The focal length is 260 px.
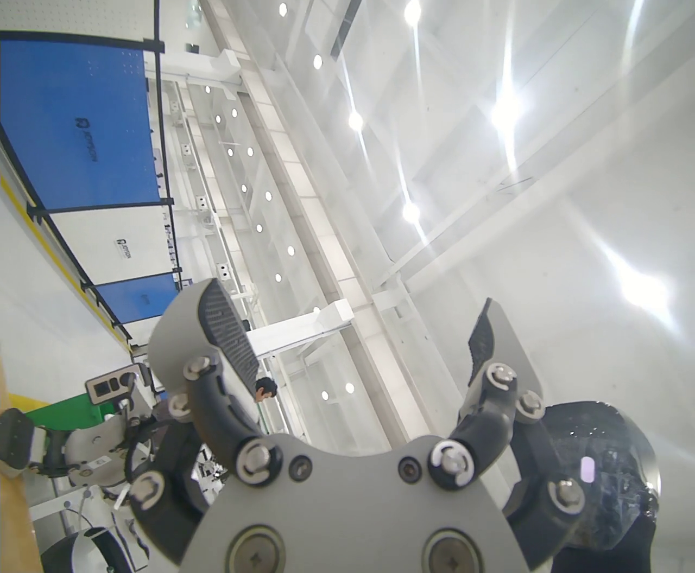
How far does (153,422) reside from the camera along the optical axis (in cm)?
27.6

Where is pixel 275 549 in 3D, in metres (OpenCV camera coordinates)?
(-0.016, 0.051, 0.047)

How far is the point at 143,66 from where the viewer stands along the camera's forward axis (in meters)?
1.562

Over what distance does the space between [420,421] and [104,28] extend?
20.625ft

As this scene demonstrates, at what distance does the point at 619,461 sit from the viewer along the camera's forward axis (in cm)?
31.3

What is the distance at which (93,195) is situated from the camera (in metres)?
2.143

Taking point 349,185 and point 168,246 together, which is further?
point 349,185

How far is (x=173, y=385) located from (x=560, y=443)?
1.726 ft

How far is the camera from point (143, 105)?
5.766 feet

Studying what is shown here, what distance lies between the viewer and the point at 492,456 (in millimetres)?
62

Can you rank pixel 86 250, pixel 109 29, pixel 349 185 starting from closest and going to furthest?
pixel 109 29, pixel 86 250, pixel 349 185

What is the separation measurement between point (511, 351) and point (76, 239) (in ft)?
12.302

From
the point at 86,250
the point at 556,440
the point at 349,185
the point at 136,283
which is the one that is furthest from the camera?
the point at 349,185

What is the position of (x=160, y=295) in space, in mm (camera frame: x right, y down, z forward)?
(-3014, 154, 3893)

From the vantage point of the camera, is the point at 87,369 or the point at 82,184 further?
the point at 87,369

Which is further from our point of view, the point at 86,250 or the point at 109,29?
the point at 86,250

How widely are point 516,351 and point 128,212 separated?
337.3cm

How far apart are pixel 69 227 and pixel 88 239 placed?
0.720 ft

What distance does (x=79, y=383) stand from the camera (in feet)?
7.708

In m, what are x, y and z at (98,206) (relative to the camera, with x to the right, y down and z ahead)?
(-2.372, -0.733, 2.252)

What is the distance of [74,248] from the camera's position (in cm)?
252.2

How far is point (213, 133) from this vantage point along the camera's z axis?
7.027 meters

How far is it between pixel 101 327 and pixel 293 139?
17.115 feet
